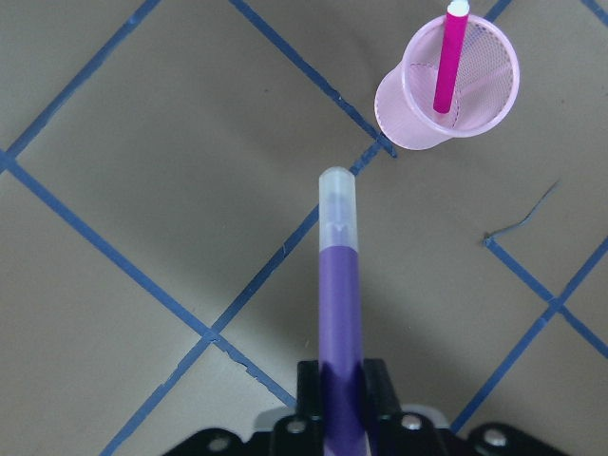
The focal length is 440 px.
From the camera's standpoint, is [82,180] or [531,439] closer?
[531,439]

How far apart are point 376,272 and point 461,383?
13.9 cm

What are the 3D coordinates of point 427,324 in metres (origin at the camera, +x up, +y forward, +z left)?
(-0.094, 0.425, -0.115)

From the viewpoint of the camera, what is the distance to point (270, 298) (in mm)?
410

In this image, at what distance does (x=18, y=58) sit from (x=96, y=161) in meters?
0.111

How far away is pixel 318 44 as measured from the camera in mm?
407

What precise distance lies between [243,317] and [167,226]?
10.9 cm

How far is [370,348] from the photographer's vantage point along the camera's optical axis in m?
0.421

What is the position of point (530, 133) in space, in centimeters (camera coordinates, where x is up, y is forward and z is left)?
(9.2, 42.9, -21.7)

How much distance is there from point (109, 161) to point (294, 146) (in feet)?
0.548

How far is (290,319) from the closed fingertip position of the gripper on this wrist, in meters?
0.256

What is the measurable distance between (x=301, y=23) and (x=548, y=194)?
29.0 centimetres

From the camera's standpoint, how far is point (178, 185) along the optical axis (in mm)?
400

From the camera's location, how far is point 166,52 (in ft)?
1.295

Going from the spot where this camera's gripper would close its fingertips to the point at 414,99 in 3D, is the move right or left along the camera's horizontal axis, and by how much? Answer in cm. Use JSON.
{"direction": "right", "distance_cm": 6.5}

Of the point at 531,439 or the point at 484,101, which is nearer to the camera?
the point at 531,439

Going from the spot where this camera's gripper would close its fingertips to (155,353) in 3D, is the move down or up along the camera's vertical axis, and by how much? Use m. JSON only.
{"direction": "down", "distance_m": 0.058}

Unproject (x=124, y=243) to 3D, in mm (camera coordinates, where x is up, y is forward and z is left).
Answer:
(-15, 397, 166)

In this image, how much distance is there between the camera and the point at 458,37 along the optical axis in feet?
1.033

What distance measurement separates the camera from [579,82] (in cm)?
43.2

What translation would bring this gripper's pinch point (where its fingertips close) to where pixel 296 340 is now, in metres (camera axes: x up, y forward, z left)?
(-0.048, 0.254, 0.022)

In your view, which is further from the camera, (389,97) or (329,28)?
(329,28)

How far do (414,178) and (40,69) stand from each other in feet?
1.153

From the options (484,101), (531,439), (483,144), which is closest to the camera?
(531,439)

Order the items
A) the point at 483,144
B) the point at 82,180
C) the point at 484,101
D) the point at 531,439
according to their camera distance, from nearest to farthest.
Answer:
the point at 531,439 < the point at 484,101 < the point at 82,180 < the point at 483,144

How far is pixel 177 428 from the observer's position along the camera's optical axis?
1.335 ft

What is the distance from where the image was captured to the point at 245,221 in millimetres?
406
